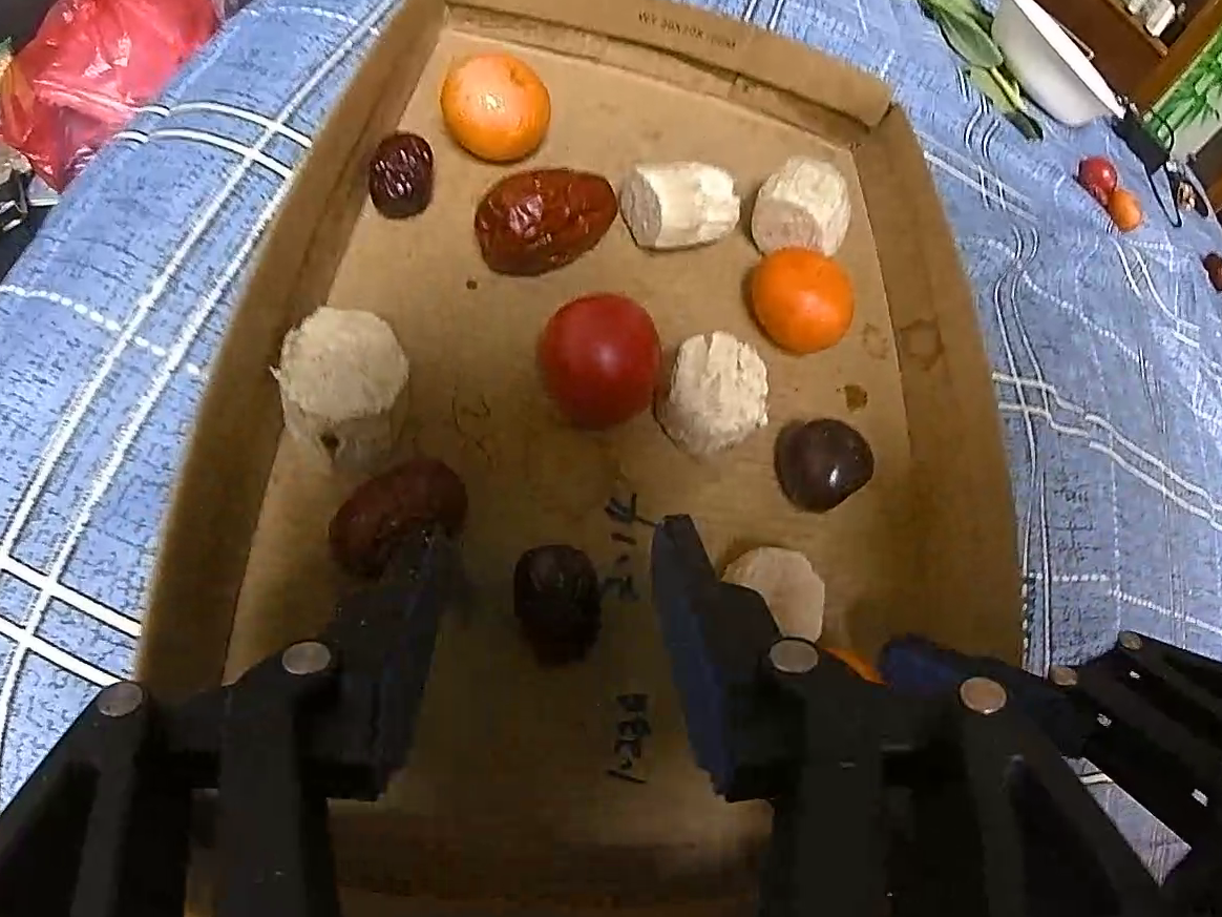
1. Jaw opening for the red tomato near column 596, row 351? Round it.
0.03 metres
2. Measure the straight-line distance from the cardboard box near column 544, row 839 to the white bowl near column 1039, row 51. Round it.
0.55 metres
3. Between the red tomato near column 596, row 351 and the white bowl, which is nearer the lens?
the red tomato
